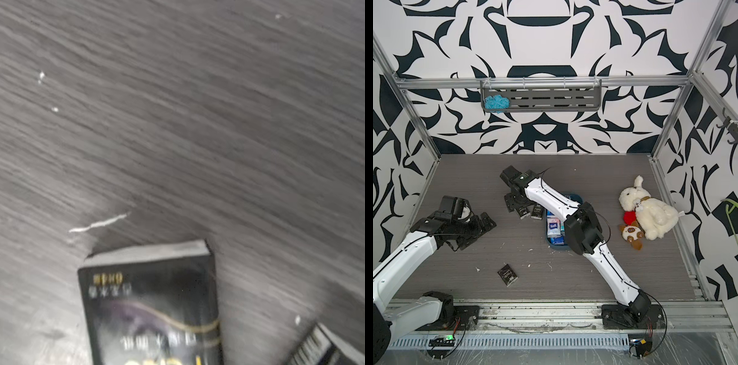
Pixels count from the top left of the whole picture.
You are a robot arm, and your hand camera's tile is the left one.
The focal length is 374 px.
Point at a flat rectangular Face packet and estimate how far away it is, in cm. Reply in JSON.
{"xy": [155, 346], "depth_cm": 12.6}
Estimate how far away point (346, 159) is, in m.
0.134
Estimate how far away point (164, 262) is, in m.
0.126
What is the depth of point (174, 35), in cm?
13.6
